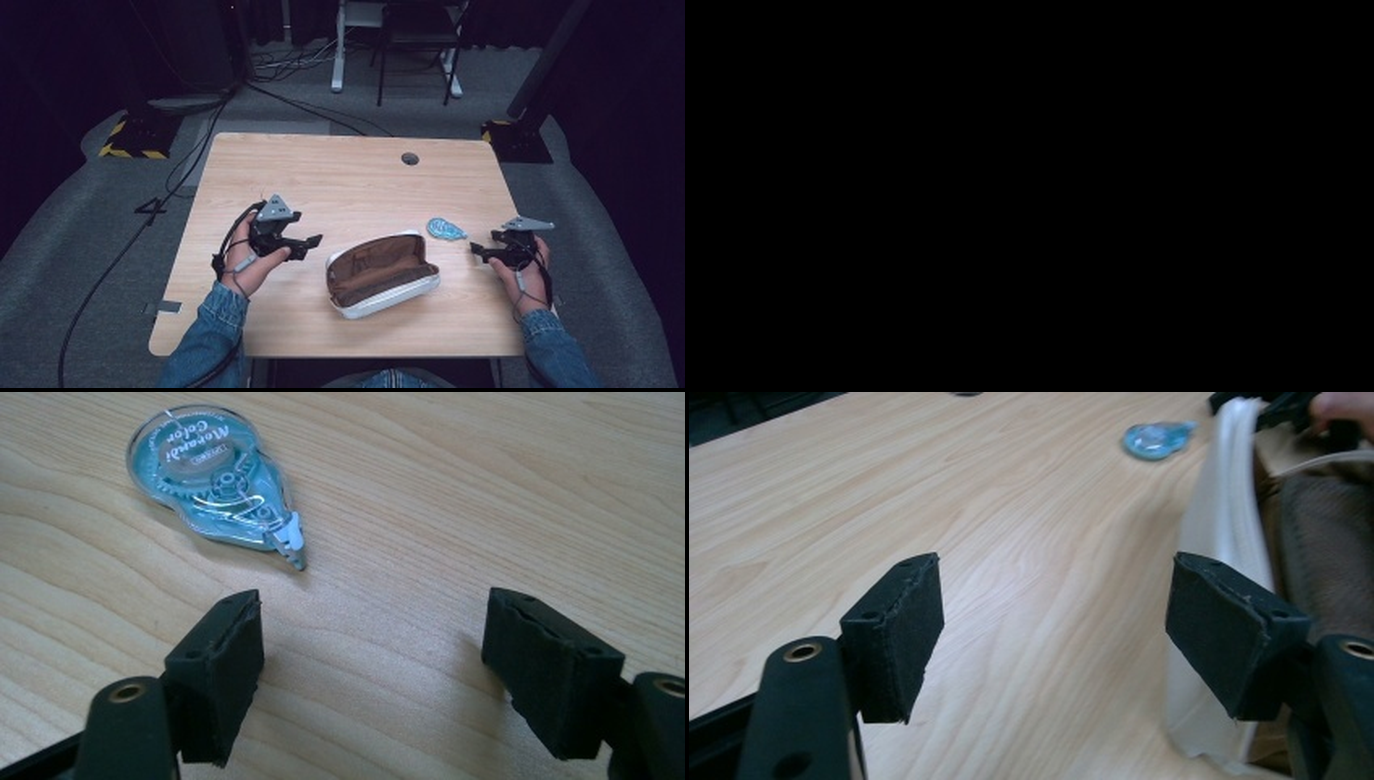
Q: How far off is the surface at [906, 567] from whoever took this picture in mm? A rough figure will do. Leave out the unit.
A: 97
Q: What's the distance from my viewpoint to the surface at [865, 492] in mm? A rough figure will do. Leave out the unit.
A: 300
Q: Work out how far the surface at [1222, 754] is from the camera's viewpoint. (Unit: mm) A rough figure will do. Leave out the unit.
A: 170
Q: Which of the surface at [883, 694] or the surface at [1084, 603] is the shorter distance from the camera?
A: surface at [883, 694]
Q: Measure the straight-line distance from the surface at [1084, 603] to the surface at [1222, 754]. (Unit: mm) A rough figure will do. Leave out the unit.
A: 117
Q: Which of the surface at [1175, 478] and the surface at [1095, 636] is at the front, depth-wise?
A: surface at [1095, 636]
